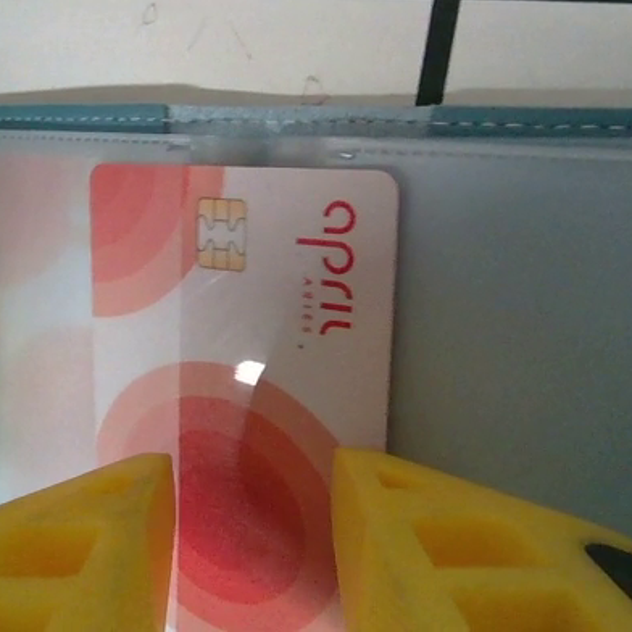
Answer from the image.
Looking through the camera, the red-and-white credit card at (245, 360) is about 10.1 centimeters away.
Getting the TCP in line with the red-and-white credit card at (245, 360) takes 0.1 centimeters to the left and 1.2 centimeters up.
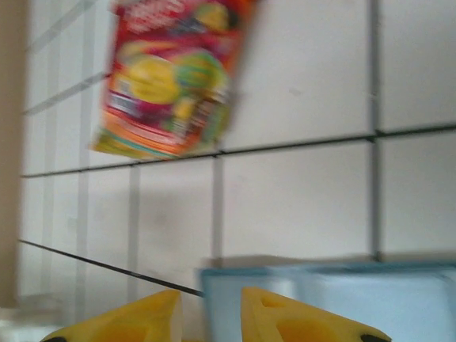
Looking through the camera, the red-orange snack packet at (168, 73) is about 19.3 centimeters away.
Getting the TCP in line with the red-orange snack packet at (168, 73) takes 2.4 centimeters to the left and 5.1 centimeters up.
